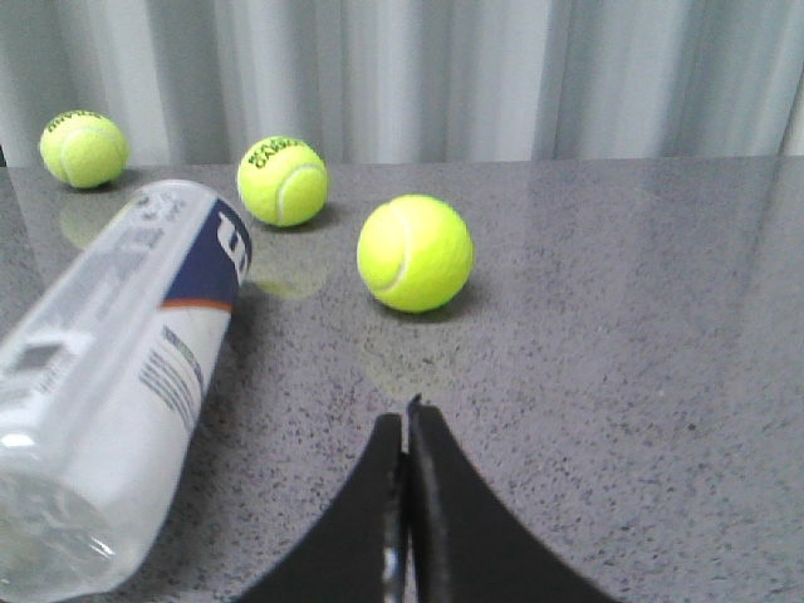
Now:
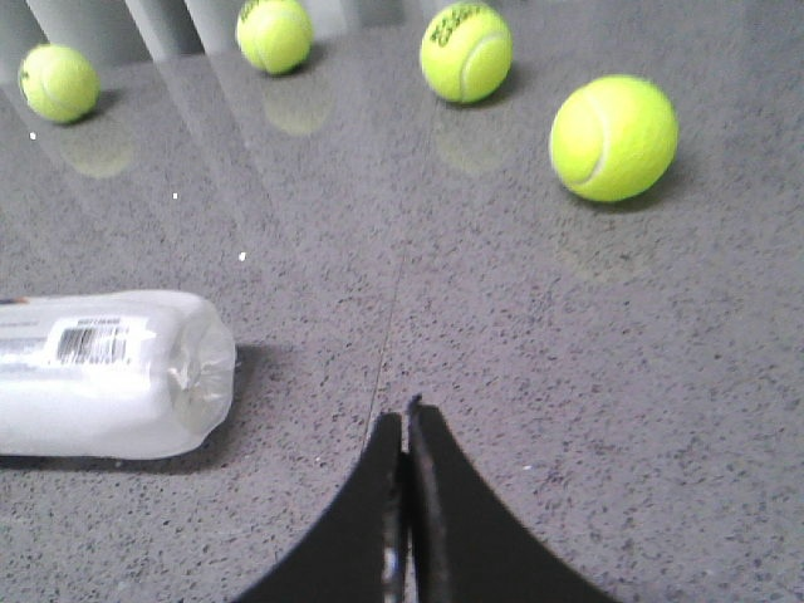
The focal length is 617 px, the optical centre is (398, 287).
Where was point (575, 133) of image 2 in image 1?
[381, 240]
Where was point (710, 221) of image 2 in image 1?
[504, 333]
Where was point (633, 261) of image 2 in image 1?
[435, 365]
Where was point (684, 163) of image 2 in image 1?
[480, 287]
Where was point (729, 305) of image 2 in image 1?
[523, 404]
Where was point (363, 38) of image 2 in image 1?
[184, 170]
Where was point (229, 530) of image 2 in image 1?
out of view
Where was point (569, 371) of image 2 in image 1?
hidden
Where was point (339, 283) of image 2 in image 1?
hidden
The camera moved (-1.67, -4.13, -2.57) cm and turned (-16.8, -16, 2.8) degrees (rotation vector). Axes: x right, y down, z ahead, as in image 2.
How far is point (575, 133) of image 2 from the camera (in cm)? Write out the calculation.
Same point in image 1: (381, 240)
Lens distortion: small
Corrected for the turn = (381, 240) rotated by (16.8, 16, -2.8) degrees = (556, 39)
Parallax in y = 39 - 133 = -94 px
Pixels from centre = 39 - 287 = -248 px
Depth = (focal length * move down - pixels from centre * move ahead) / parallax = (617 * (-4.13) - (-248) * (-2.57)) / (-94) = (-2548.21 - 637.36) / (-94) = -3185.57 / (-94) = 33.9 cm
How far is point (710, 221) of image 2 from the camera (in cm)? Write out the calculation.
Same point in image 1: (504, 333)
Lens distortion: small
Corrected for the turn = (504, 333) rotated by (16.8, 16, -2.8) degrees = (700, 134)
Parallax in y = 134 - 221 = -87 px
Pixels from centre = 134 - 287 = -153 px
Depth = (focal length * move down - pixels from centre * move ahead) / parallax = (617 * (-4.13) - (-153) * (-2.57)) / (-87) = (-2548.21 - 393.21) / (-87) = -2941.42 / (-87) = 33.8 cm
